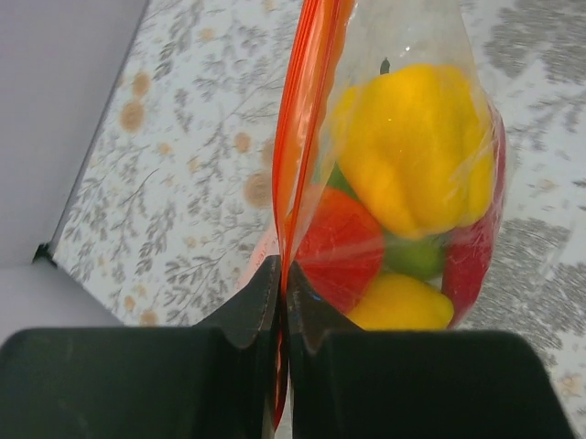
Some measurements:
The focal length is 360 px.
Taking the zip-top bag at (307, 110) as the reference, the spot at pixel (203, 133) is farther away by 279 millimeters.
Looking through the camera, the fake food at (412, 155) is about 160 millimeters away.
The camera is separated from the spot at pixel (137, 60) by 439 millimeters.
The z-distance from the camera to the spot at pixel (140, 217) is 444 millimeters.
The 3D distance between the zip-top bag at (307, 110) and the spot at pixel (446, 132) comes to 69 millimeters.
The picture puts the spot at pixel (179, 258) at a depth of 422 millimeters.
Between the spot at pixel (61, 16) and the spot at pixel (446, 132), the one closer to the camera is the spot at pixel (446, 132).
